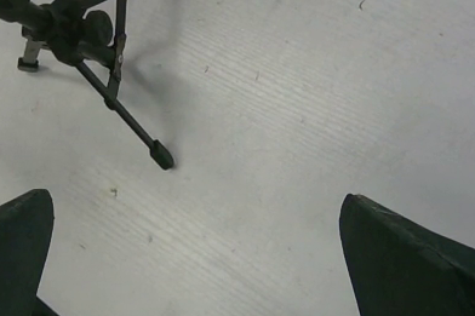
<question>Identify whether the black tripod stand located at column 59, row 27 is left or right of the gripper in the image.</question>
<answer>left</answer>
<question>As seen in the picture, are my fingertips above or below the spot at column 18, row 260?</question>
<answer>above</answer>
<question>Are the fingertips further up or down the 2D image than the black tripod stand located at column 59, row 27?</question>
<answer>down</answer>
